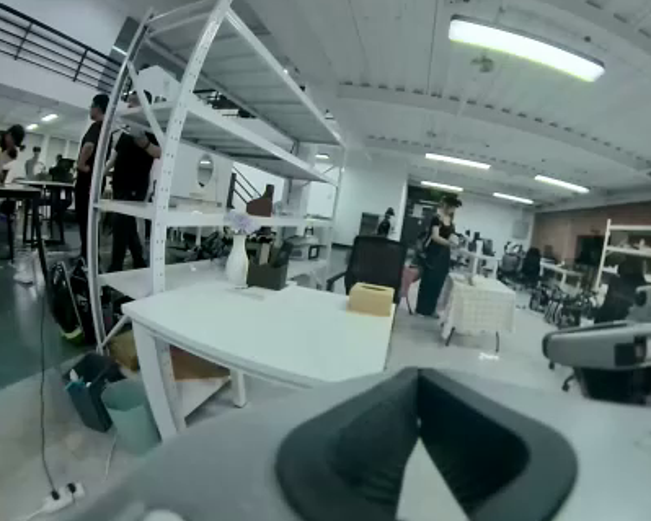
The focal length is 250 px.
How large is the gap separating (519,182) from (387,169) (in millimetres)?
2892

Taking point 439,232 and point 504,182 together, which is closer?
point 439,232

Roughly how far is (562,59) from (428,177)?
376.6cm

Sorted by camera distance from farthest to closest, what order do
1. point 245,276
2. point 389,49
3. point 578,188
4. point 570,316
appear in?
point 578,188 > point 570,316 > point 389,49 > point 245,276

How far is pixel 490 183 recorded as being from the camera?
155.80 inches

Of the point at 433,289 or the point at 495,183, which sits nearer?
the point at 433,289

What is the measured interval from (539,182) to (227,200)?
5.98 m

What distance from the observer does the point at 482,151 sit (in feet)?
12.15

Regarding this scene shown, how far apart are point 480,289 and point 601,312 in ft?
4.07

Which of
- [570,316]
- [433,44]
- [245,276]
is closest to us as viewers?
[245,276]

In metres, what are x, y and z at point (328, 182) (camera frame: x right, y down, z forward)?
(0.010, -0.759, 2.381)

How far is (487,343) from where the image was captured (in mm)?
2245

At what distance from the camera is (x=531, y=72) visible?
142.8 centimetres

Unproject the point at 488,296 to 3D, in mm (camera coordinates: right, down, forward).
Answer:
(1452, 354, 1894)

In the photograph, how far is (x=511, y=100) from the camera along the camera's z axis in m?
2.00

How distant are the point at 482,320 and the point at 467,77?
2.62 m

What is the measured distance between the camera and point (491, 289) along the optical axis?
1.91m

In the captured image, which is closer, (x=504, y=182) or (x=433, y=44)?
(x=433, y=44)

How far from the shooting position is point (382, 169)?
5.25m

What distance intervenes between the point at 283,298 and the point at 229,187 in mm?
4116

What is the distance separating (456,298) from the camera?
201.2cm

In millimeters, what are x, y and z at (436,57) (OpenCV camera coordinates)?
(958, -2061, 1852)

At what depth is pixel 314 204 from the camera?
19.183ft
